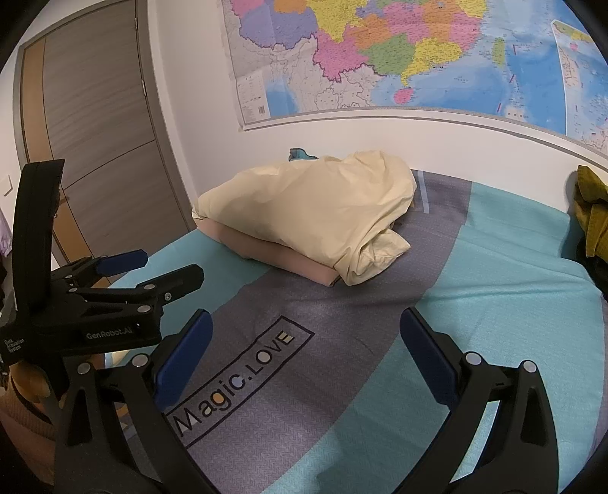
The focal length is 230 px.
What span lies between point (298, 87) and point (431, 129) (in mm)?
291

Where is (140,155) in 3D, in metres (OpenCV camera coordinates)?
(-0.798, -0.471, 0.864)

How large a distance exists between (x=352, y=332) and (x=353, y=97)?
38.2cm

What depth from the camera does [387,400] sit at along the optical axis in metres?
0.133

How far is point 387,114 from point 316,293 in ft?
1.024

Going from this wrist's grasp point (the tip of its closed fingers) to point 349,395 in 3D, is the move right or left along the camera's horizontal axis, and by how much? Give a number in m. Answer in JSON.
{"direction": "right", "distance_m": 0.031}

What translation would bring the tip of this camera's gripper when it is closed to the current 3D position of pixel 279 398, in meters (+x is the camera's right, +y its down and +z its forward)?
(-0.019, 0.073, 0.021)

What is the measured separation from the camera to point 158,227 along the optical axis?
104.5 centimetres

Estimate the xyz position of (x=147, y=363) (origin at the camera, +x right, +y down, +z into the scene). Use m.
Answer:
(-0.053, 0.038, 0.060)

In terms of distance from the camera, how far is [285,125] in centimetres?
49.8

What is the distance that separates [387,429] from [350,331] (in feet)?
0.300

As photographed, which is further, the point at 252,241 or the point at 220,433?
the point at 252,241

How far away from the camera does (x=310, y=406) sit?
141 millimetres

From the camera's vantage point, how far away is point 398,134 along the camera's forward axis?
33.5cm

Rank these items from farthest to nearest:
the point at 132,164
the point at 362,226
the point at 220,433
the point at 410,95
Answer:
the point at 132,164
the point at 410,95
the point at 362,226
the point at 220,433

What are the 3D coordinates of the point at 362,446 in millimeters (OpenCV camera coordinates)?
(38, 126, 109)

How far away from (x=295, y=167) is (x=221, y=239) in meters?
0.162

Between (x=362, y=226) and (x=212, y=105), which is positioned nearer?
(x=362, y=226)

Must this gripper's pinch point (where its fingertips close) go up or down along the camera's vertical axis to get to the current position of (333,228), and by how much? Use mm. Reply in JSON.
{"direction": "up", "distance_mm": 59}

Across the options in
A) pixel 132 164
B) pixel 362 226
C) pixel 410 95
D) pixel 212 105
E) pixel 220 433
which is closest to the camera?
pixel 220 433

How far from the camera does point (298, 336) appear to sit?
0.646 ft

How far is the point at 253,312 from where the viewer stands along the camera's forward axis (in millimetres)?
231

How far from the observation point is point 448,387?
0.060 metres

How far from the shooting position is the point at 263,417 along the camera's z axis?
0.139 m

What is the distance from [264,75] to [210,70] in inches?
11.51

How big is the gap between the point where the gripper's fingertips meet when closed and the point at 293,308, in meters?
0.099

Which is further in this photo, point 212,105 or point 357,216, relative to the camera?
point 212,105
